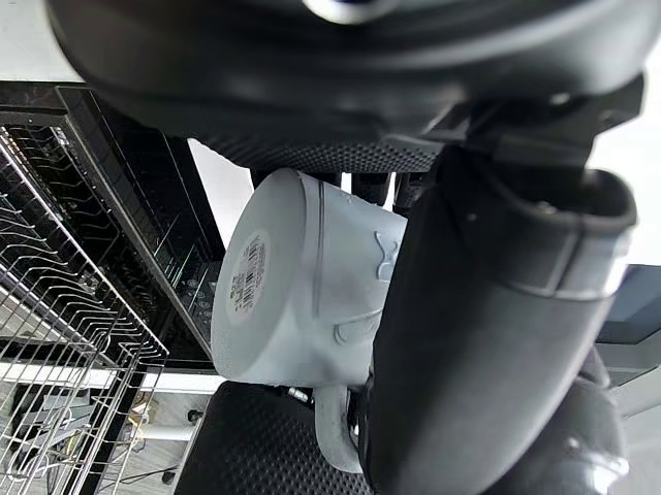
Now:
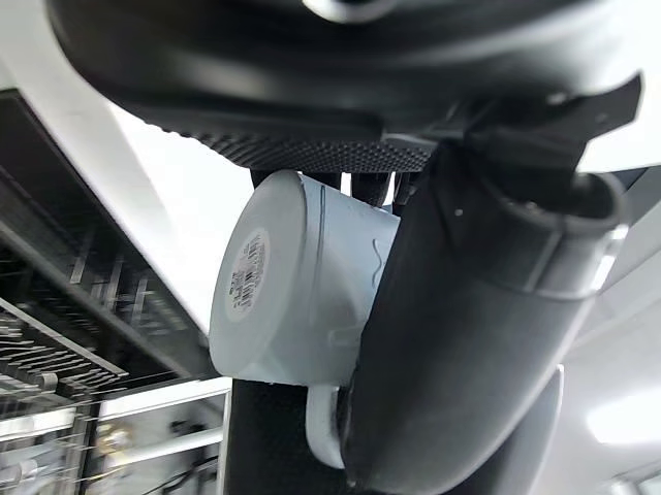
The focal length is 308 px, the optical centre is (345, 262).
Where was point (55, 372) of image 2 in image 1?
[111, 335]
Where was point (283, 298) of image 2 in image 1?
moved
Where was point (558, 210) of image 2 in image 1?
on the gripper
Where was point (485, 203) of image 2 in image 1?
on the gripper
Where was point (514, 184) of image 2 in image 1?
on the gripper
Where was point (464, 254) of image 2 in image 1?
on the gripper
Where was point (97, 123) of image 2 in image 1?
hidden
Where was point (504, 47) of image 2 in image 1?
on the gripper
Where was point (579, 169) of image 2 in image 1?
on the gripper
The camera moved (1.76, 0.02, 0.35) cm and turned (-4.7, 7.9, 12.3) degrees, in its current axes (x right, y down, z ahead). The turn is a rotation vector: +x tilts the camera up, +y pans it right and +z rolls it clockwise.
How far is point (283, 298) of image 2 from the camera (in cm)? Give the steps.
In image 1: it moved, so can't triangulate
Depth by eye ~ 7.4 cm
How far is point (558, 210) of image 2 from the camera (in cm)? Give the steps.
In image 1: it moves with the camera, so can't triangulate
Depth by eye ~ 4.3 cm
